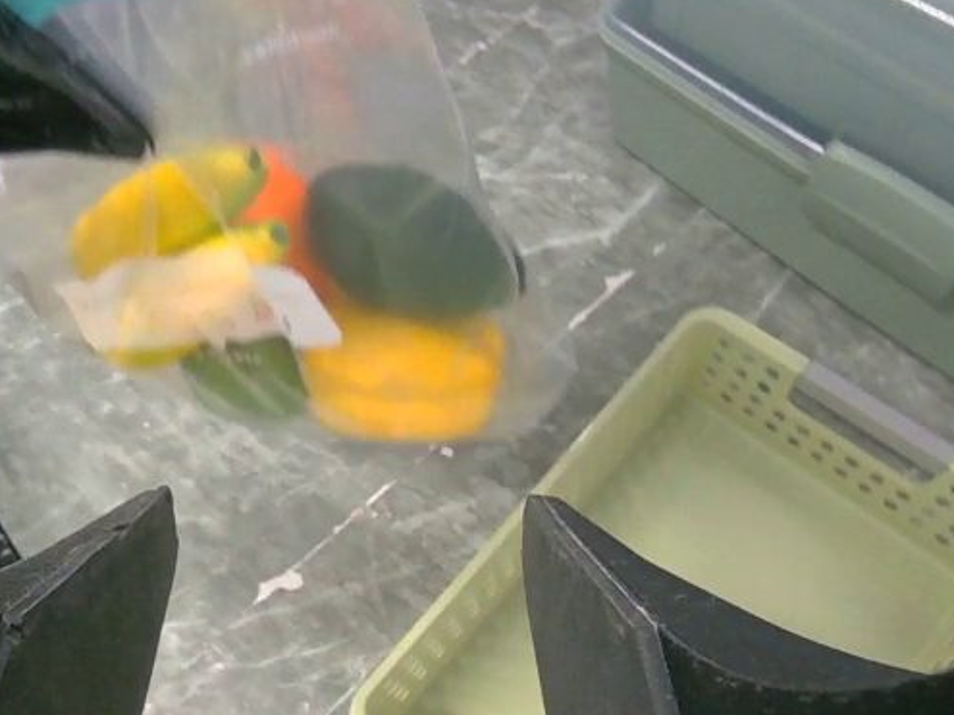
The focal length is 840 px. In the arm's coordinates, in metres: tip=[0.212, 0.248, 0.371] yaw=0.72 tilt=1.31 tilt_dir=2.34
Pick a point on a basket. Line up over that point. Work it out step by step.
Basket: at (748, 469)
Spot straight below the gripper: (488, 707)
Gap right in the image ≈ 0.161 m
Gap up in the image ≈ 0.131 m
Image right, in the arm's axes = (cos(yaw), sin(yaw)) = (cos(0.72), sin(0.72)) = (0.752, 0.659)
Image up, in the arm's axes = (-sin(yaw), cos(yaw)) = (-0.659, 0.752)
Move = gap right × image right + gap up × image up = 0.161 × (0.752, 0.659) + 0.131 × (-0.659, 0.752) = (0.035, 0.205) m
Goal = tip + move = (0.212, 0.248) + (0.035, 0.205) = (0.247, 0.453) m
Length of the move = √(0.035² + 0.205²) = 0.208 m
Lined up before the move (within 0.02 m)? 0.208 ≥ 0.02, so no
